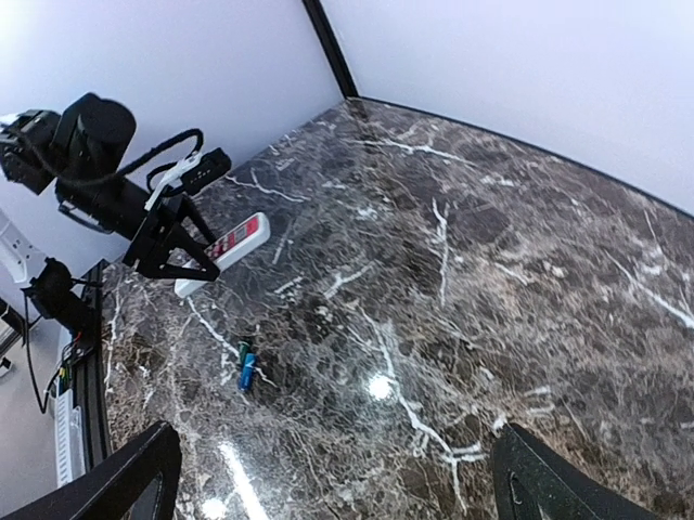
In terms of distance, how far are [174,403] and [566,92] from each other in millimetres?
629

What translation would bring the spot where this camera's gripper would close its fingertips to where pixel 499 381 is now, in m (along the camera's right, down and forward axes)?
(0.137, 0.050, 0.190)

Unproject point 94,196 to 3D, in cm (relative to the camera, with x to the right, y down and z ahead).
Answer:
(-24.3, -6.5, 31.6)

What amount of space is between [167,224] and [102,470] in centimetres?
31.9

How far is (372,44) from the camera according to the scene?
0.683 meters

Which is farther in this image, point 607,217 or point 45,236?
point 45,236

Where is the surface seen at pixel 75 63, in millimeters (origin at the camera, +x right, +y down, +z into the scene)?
(-517, -391, 536)

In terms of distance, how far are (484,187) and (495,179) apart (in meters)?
0.022

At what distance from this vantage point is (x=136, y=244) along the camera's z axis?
1.086ft

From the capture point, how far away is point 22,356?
2.017 ft

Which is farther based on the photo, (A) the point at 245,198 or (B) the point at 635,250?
(A) the point at 245,198

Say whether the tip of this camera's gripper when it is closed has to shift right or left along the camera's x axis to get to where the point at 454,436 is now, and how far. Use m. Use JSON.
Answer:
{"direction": "right", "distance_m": 0.095}

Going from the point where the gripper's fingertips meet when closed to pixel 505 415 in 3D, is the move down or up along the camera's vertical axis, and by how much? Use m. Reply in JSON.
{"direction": "down", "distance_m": 0.073}

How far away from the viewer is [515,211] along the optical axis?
1.320 ft

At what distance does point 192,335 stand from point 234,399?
0.133m

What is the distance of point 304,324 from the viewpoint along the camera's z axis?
1.337 ft

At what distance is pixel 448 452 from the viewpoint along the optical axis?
26.0 cm

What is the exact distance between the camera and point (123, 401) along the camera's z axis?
424 mm

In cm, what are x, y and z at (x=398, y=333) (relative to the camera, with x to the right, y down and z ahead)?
(6.0, 7.0, 35.6)

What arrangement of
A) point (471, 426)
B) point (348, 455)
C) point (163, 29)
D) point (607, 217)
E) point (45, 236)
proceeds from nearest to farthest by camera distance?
point (471, 426) → point (348, 455) → point (607, 217) → point (163, 29) → point (45, 236)

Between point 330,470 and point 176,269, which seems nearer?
point 330,470

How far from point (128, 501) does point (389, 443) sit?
0.257 meters

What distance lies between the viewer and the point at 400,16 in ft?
1.823

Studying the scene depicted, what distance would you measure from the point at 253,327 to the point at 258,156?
1.533ft

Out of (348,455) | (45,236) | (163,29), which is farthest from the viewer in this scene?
(45,236)

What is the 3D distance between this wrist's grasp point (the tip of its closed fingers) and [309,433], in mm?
247

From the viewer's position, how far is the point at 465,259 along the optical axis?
15.22 inches
